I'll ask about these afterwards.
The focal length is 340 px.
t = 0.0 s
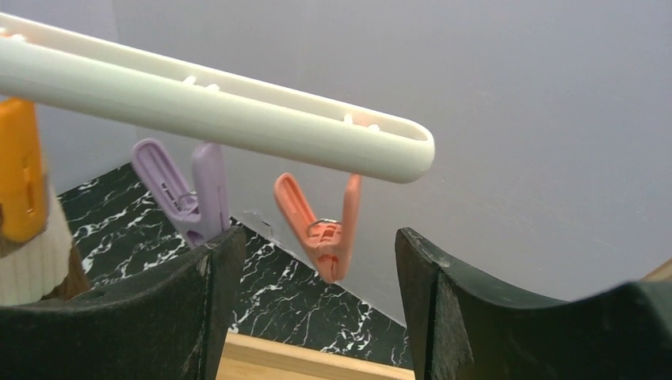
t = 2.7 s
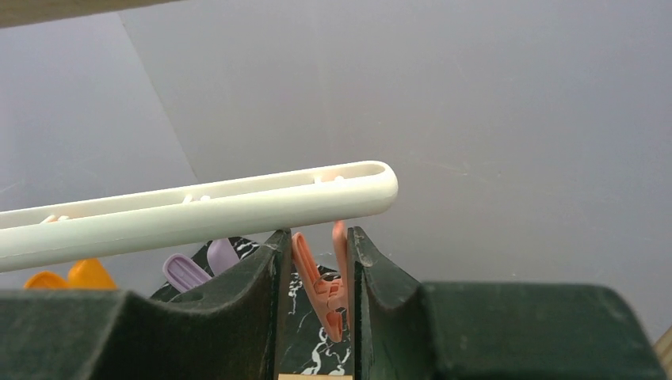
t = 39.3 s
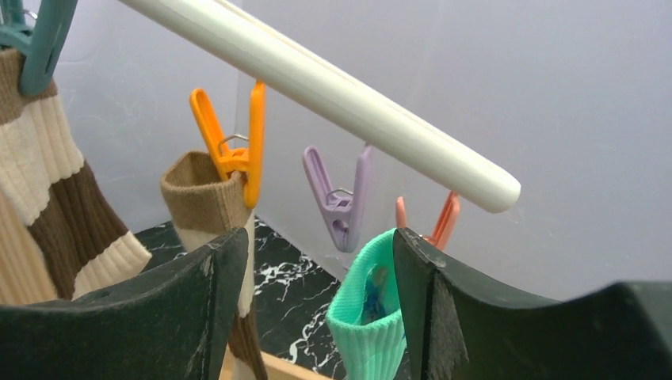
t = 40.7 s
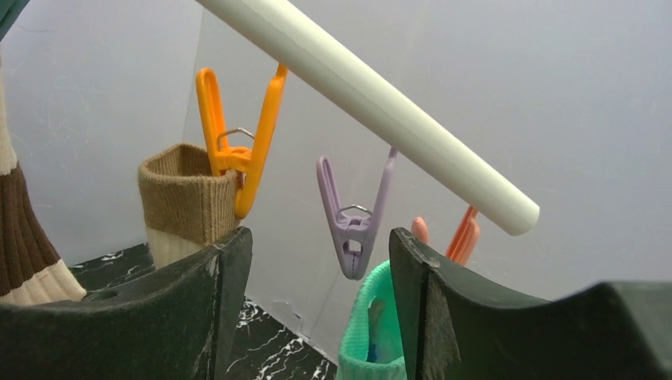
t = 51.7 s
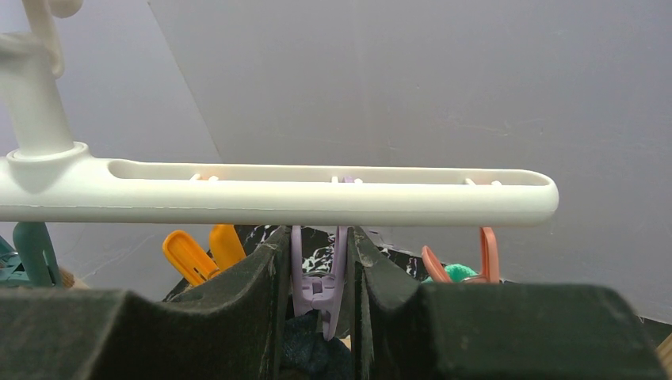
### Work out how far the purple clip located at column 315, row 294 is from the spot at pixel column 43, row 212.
About 10.8cm.

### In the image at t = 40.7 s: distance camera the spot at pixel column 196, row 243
About 12.7cm.

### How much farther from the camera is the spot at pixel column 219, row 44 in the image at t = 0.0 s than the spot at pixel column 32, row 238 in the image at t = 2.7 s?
39.6cm.

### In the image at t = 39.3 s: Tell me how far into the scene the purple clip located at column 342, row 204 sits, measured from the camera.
About 17.5cm.

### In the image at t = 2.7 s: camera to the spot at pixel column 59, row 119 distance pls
About 54.0cm.

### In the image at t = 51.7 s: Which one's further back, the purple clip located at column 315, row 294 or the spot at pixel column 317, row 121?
The spot at pixel column 317, row 121.

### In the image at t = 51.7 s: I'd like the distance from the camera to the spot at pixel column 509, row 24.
About 37.2cm.

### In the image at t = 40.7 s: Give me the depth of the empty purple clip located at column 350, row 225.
About 15.1cm.

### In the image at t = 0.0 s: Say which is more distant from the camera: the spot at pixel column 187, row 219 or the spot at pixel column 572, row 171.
The spot at pixel column 572, row 171.

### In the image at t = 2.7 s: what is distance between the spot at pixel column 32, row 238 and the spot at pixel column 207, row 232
About 6.2cm.

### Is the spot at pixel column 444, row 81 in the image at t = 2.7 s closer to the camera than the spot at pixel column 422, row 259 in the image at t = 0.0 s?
No.

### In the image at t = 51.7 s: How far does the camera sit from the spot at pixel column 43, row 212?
About 12.3cm.

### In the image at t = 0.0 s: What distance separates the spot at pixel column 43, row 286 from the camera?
About 15.3cm.

